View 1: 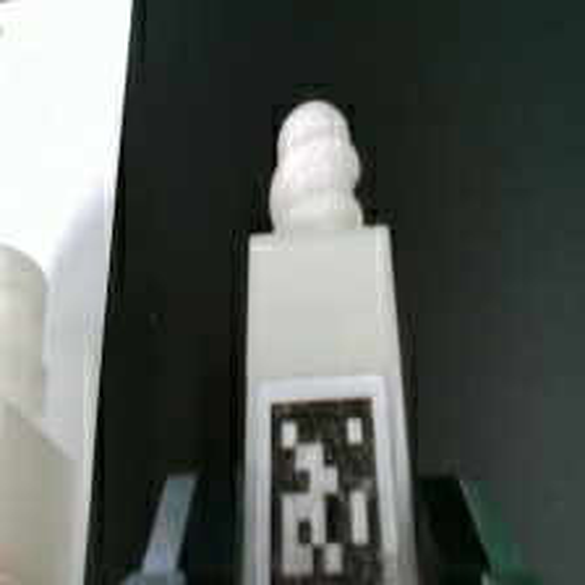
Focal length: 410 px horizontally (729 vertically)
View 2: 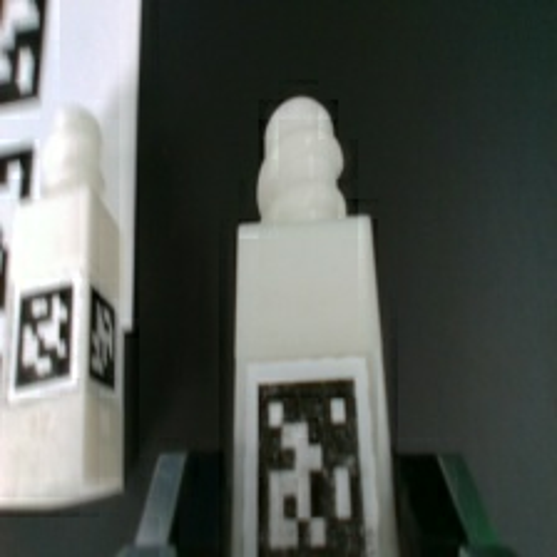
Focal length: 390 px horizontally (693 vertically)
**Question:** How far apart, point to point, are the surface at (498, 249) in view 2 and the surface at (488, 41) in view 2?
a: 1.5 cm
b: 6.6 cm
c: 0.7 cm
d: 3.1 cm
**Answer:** b

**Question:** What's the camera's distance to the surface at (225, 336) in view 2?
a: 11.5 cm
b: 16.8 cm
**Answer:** b

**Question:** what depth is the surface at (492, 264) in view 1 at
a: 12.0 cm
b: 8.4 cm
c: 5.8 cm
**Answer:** a

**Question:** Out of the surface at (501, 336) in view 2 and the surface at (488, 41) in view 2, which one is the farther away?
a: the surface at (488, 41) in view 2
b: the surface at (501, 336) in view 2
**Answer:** a

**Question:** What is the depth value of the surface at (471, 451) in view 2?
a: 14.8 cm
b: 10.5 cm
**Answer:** a

